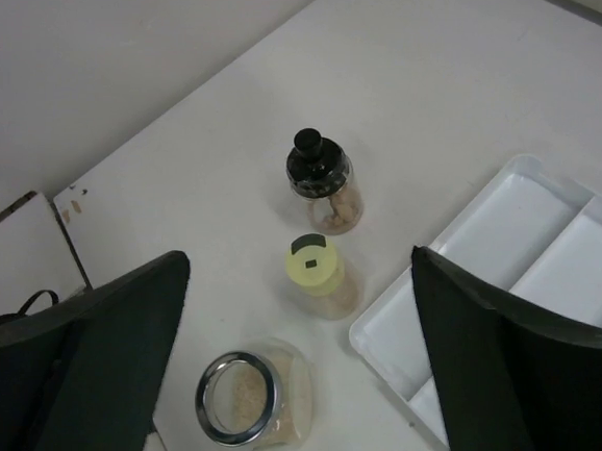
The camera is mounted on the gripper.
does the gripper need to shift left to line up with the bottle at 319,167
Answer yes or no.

no

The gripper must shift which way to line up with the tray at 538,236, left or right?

Right, I think.

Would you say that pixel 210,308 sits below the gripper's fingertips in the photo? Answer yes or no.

Yes.

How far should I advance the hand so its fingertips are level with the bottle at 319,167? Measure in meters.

The bottle at 319,167: 0.187 m.

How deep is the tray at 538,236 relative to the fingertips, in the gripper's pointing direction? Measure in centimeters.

Still 15.4 cm.

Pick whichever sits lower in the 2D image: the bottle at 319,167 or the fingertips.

The fingertips are lower in the 2D image.

